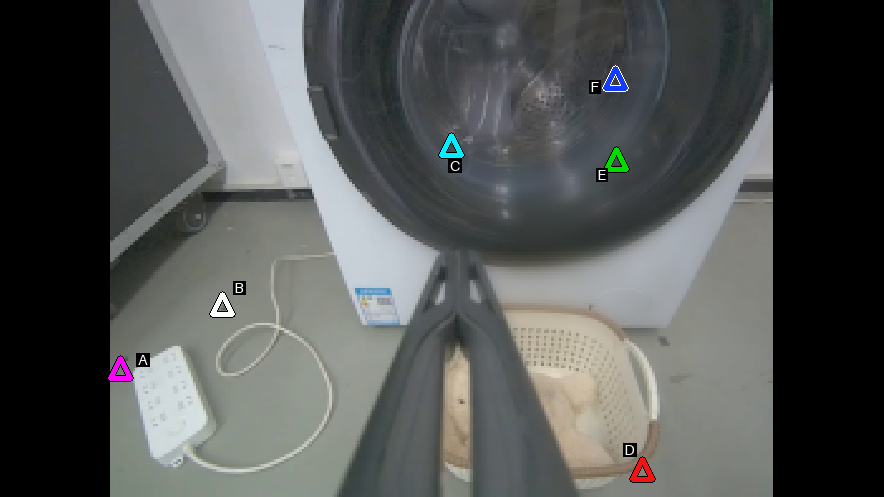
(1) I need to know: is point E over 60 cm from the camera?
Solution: No.
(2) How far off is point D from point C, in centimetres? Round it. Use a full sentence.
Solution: Point D lies at a distance from point C of about 56 cm.
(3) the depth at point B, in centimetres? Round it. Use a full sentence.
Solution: The camera is separated from point B by 87 cm.
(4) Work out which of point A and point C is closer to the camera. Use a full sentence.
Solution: Weighing point A against point C for camera distance, the nearer is point C.
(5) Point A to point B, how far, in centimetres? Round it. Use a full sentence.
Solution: The distance of point A from point B is about 23 cm.
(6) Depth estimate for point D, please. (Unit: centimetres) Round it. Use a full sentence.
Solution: By my estimate, point D is 48 cm from the camera.
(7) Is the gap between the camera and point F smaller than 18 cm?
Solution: No.
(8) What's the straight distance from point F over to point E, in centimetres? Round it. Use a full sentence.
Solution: Point E lies at a distance from point F of about 10 cm.
